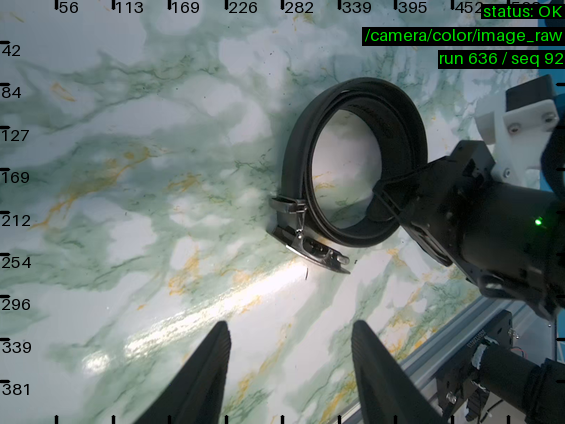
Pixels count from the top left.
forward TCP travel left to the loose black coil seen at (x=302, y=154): 4.4 inches
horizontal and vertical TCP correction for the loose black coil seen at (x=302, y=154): Right by 0.5 inches and up by 1.4 inches
